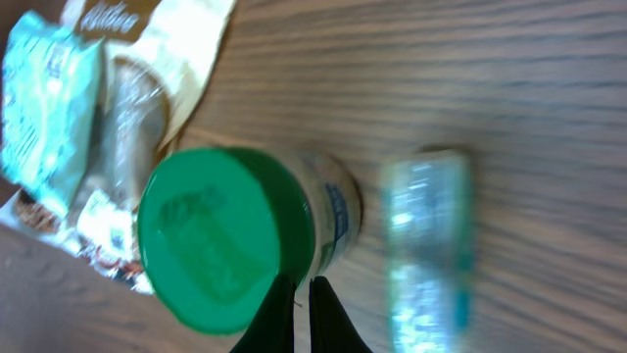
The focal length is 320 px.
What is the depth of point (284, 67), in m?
0.187
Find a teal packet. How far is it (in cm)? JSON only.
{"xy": [51, 64], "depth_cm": 20.6}
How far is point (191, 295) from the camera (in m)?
0.112
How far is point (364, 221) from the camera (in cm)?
17.0
